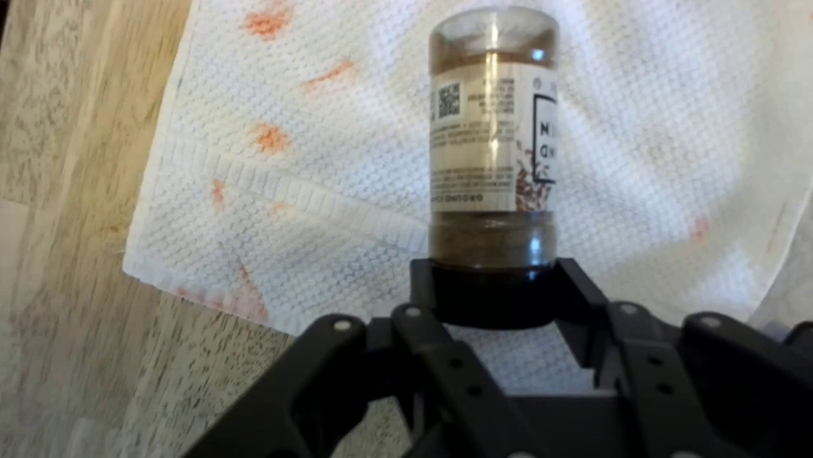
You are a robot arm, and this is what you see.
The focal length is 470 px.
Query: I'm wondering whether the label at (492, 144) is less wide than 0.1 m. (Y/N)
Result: Y
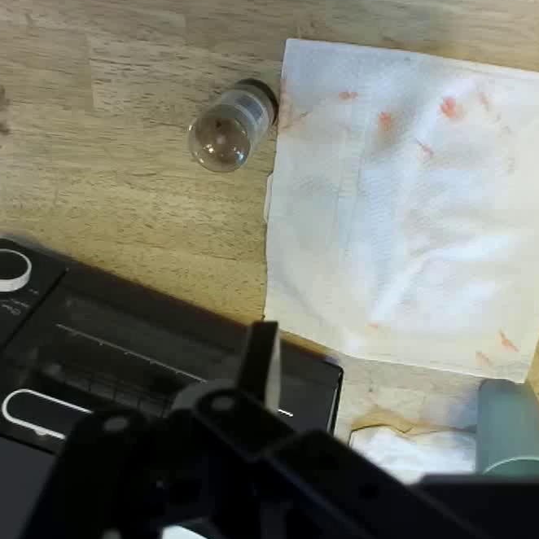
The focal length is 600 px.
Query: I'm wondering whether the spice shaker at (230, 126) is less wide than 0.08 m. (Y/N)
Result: Y
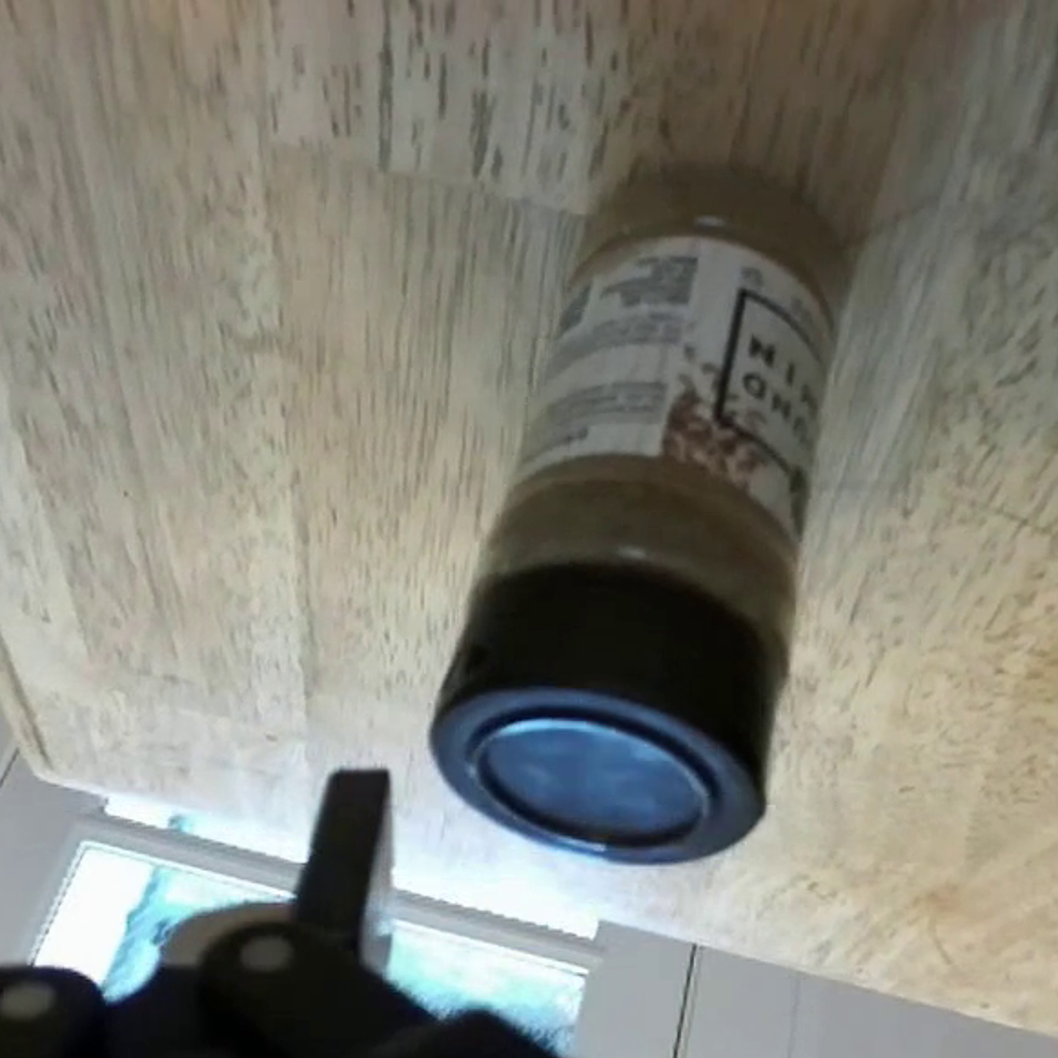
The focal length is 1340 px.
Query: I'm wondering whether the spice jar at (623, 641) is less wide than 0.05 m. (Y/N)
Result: Y
